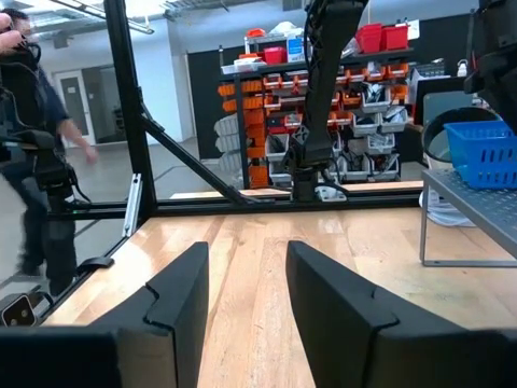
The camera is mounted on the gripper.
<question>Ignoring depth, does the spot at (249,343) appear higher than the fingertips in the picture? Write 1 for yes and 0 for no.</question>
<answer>0</answer>
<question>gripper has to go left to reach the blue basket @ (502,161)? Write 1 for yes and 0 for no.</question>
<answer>0</answer>
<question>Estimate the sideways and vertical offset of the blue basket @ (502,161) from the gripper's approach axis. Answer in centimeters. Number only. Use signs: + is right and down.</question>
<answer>[28.7, 3.6]</answer>
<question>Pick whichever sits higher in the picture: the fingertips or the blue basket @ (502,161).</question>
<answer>the blue basket @ (502,161)</answer>
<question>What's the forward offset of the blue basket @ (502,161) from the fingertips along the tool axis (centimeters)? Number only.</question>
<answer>24.9</answer>
